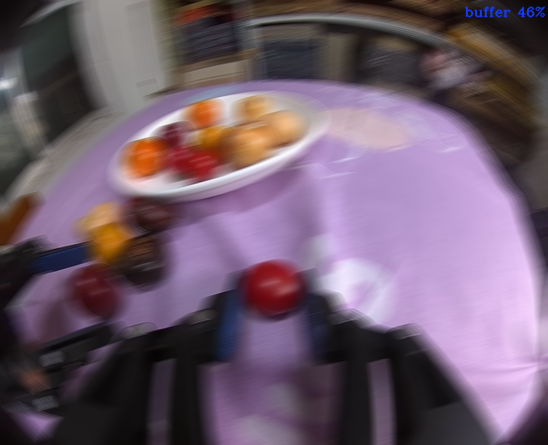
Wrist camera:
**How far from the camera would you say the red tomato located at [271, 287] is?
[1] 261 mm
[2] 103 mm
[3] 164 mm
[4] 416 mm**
2

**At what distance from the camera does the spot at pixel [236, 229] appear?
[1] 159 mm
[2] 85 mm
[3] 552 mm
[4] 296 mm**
1

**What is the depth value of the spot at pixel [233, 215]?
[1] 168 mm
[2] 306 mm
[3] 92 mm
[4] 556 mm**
1

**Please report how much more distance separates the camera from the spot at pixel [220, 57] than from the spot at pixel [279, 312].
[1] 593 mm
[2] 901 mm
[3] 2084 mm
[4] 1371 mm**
2

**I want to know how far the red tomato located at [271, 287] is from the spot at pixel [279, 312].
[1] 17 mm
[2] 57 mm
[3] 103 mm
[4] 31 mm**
1

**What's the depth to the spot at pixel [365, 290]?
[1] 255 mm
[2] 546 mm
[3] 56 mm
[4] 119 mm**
4

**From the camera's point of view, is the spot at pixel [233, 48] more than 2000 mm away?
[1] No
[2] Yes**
1

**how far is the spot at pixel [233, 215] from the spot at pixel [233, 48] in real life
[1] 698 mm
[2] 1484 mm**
2

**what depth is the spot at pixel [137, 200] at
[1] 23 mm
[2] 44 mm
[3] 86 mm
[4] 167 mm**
4

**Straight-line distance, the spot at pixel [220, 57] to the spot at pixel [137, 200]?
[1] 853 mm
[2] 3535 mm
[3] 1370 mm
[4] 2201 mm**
3

